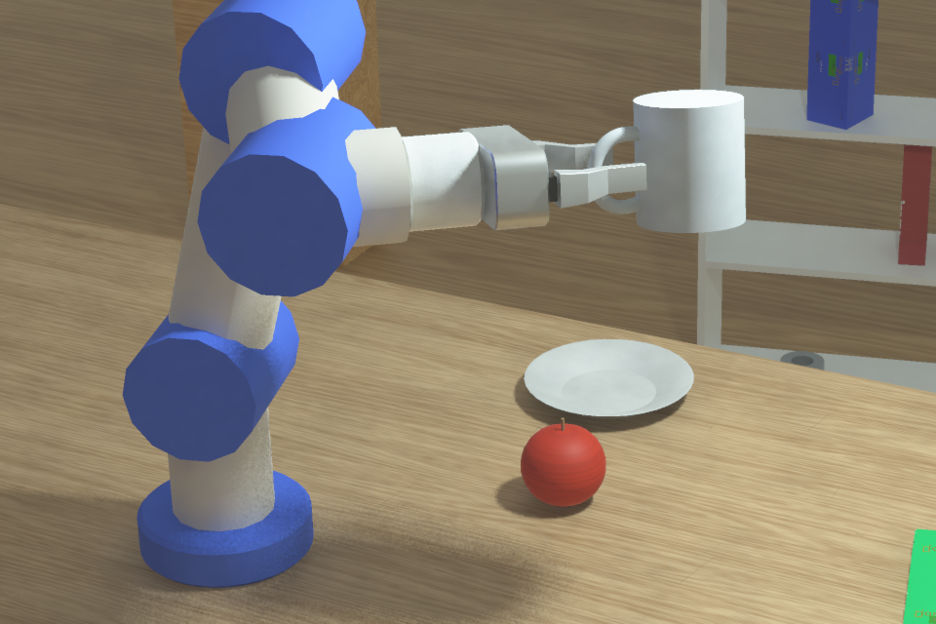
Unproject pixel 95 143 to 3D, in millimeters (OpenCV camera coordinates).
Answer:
(-675, -305, 4479)

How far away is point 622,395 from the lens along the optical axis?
2.104 meters

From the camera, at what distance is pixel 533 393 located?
2.081m

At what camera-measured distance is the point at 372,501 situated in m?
1.961

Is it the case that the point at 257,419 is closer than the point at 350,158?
No

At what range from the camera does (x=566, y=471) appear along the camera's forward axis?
190.9cm

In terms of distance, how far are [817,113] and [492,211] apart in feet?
5.810

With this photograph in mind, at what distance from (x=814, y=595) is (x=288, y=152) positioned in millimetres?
537

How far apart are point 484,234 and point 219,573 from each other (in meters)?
2.255

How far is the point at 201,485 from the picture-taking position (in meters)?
1.843

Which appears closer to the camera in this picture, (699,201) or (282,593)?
(699,201)

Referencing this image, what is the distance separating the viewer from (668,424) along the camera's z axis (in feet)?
6.768

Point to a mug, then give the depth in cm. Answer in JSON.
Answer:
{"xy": [683, 161], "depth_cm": 166.7}

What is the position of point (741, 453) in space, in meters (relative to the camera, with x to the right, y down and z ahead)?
(0.223, 0.116, 2.014)

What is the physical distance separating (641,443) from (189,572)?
1.337ft

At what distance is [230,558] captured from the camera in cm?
183.7

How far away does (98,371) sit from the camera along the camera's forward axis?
2181mm
